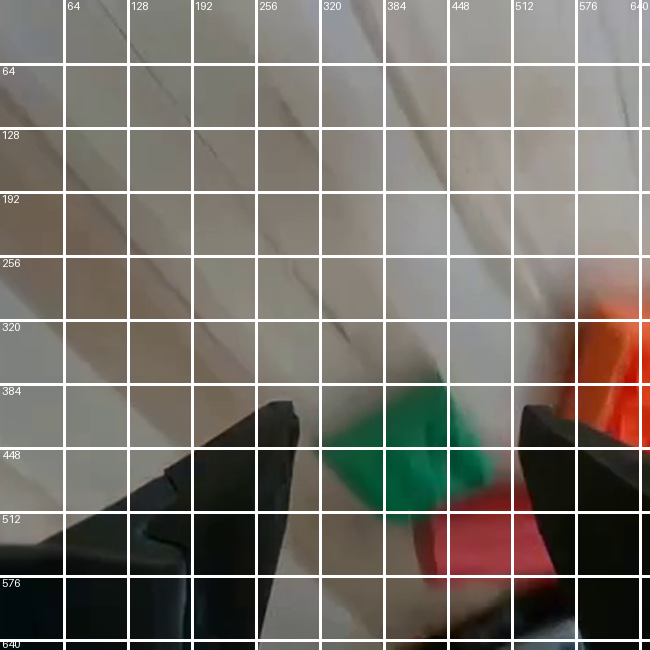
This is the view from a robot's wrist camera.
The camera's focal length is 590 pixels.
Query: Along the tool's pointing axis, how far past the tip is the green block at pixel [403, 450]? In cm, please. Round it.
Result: 6 cm ahead.
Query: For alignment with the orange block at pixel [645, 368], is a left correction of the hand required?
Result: Nope.
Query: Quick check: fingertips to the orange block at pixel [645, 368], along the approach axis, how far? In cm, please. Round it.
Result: That'd be 6 cm.
